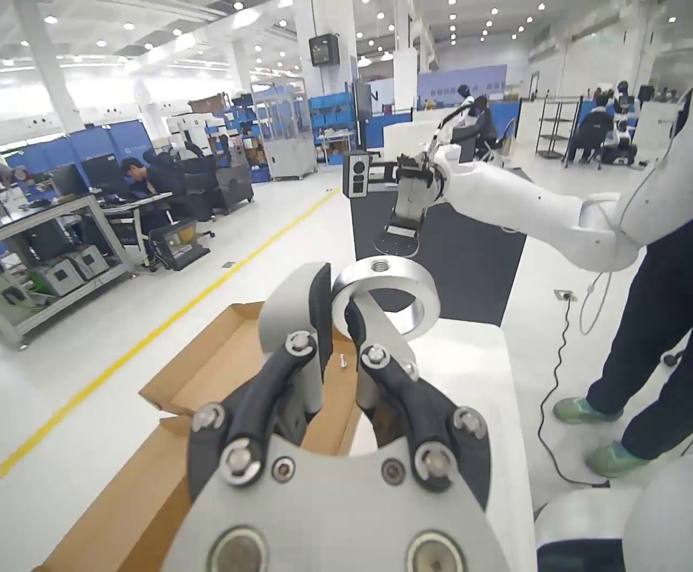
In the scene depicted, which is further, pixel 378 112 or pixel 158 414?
pixel 378 112

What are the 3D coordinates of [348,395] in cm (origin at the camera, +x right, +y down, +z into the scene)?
(2.2, 22.0, 53.6)

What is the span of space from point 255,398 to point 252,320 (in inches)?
28.53

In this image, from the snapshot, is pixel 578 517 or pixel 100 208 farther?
pixel 100 208

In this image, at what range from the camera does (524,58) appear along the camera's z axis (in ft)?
17.893

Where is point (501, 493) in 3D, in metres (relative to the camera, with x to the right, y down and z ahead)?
(0.243, 0.304, 0.364)

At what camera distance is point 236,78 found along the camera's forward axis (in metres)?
5.942

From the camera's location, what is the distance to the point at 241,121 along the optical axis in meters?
5.567

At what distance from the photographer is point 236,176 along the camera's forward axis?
13.753 feet

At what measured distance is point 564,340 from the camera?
1.445 metres

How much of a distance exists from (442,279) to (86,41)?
8238mm

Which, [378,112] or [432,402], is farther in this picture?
[378,112]

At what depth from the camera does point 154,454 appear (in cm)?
53.6

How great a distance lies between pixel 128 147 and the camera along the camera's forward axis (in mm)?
4290

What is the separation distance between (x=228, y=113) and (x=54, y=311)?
530.8 cm

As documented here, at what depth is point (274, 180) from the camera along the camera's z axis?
236.18 inches

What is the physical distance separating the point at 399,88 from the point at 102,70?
649.2cm

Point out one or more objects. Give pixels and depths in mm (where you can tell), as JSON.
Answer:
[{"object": "silver metal ring", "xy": [386, 295]}, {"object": "small screw", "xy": [342, 360], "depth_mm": 595}]
